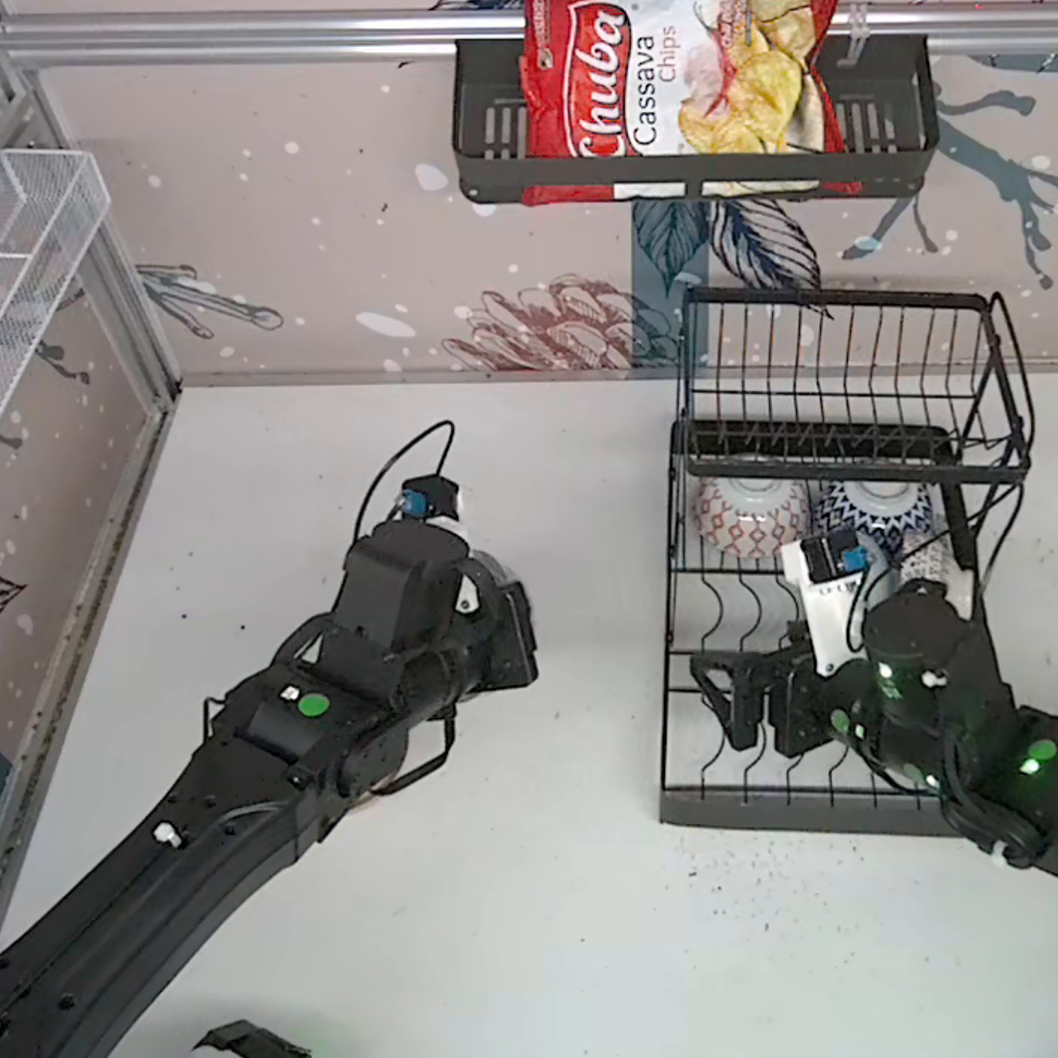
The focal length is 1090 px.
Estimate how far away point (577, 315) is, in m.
1.226
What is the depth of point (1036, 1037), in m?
0.808
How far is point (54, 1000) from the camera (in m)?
0.435
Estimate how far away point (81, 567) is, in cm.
112.3
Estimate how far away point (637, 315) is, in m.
1.225
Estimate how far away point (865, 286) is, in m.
1.195
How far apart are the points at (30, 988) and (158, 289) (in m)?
0.888
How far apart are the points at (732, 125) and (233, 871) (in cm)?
66.9
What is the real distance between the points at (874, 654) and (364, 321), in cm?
79.2
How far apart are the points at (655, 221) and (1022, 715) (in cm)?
66.2
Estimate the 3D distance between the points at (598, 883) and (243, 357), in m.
0.730
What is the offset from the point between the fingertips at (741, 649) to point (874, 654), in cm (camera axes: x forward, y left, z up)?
-19.6, -5.5, 3.0
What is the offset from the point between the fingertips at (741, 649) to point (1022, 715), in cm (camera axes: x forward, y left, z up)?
-16.5, -15.1, -1.2
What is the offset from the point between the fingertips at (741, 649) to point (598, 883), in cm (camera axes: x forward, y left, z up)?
5.3, 10.8, -19.5
